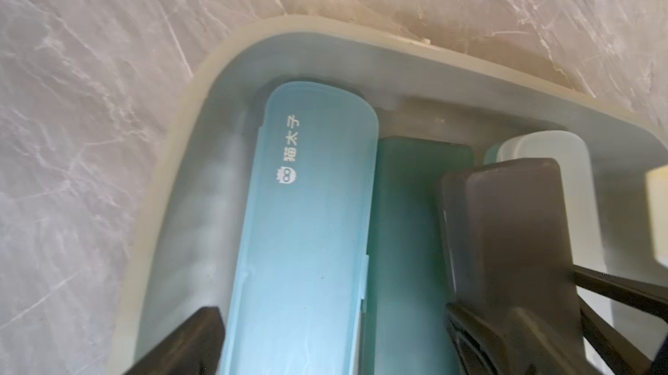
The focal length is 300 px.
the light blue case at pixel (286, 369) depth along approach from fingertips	3.7 cm.
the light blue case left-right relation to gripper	Left.
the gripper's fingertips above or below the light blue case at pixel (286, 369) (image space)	Above.
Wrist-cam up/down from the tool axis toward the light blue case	Down.
